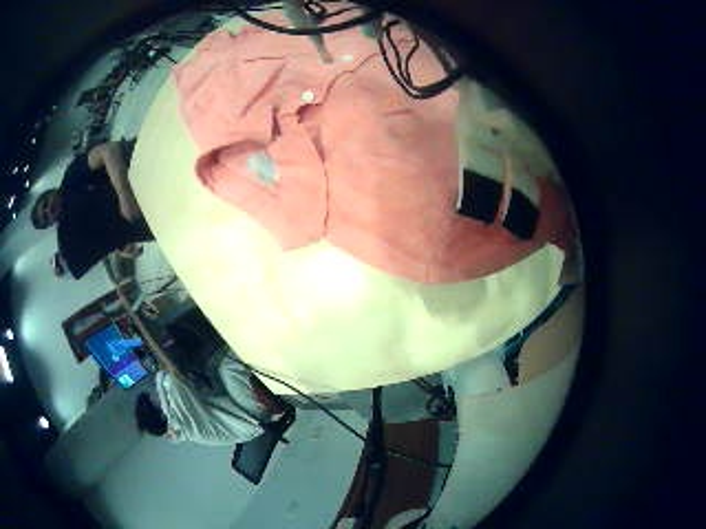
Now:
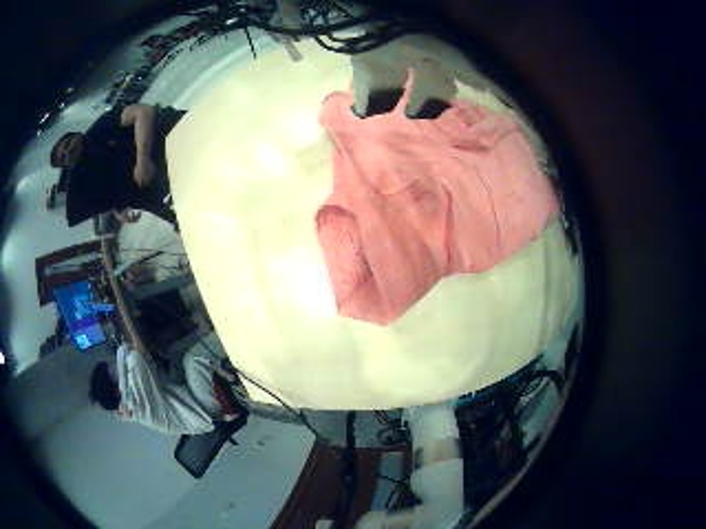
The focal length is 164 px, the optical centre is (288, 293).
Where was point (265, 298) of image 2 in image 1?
[241, 281]
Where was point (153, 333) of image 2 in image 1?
[189, 354]
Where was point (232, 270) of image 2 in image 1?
[207, 264]
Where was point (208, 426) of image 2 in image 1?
[257, 430]
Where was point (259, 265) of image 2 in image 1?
[224, 250]
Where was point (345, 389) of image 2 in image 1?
[359, 362]
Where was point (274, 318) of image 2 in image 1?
[257, 300]
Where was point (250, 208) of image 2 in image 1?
[199, 199]
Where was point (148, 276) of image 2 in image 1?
[173, 304]
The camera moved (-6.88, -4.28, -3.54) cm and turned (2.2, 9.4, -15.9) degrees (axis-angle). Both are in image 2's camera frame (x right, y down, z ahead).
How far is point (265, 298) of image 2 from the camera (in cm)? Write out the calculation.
Same point in image 1: (241, 281)
Lens distortion: small
Without the rotation = (241, 281) rotated by (-2.2, -9.4, 15.9) degrees = (215, 270)
Parallax in x = 215 - 265 = -50 px
Pixels from centre = 215 - 288 = -73 px
Depth = (focal length * move right - pixels from centre * move ahead) / parallax = (164 * (-6.88) - (-73) * (-3.54)) / (-50) = (-1128.32 - 258.42) / (-50) = -1386.74 / (-50) = 27.7 cm
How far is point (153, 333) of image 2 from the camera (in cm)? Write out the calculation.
Same point in image 1: (189, 354)
Lens distortion: too large to triangulate
Depth ≈ 153.0 cm
